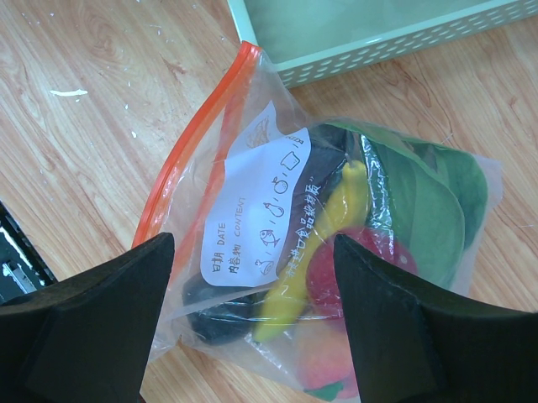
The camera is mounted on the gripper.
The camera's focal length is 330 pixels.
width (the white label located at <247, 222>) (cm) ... 4
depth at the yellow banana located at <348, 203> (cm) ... 21
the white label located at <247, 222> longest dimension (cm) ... 11
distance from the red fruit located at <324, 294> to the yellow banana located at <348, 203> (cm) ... 6
